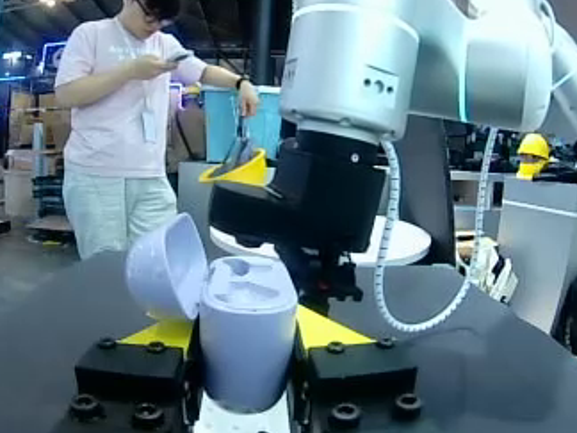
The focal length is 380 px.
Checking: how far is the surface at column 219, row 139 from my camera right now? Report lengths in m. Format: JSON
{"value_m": 1.44}
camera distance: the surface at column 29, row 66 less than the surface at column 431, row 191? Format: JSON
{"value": false}
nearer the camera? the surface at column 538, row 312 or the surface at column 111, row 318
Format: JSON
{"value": "surface at column 111, row 318"}
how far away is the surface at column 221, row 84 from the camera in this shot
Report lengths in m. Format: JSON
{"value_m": 1.33}
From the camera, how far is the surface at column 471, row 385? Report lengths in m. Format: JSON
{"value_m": 0.30}
